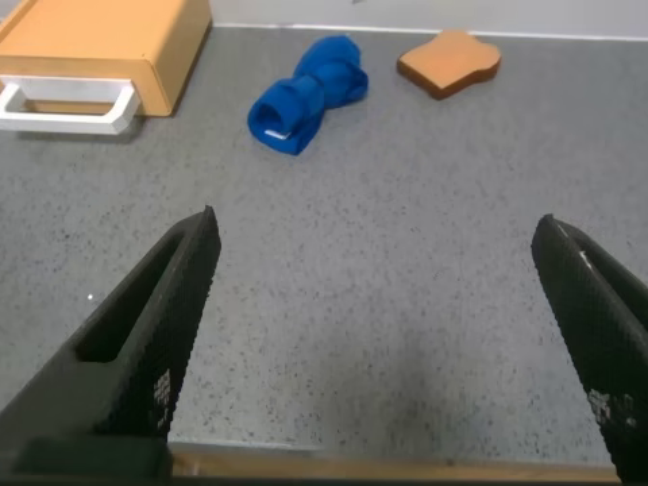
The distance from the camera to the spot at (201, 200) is 456mm.
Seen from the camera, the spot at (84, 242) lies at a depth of 431mm.
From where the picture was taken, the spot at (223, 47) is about 613mm away.
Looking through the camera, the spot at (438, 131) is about 505mm away.
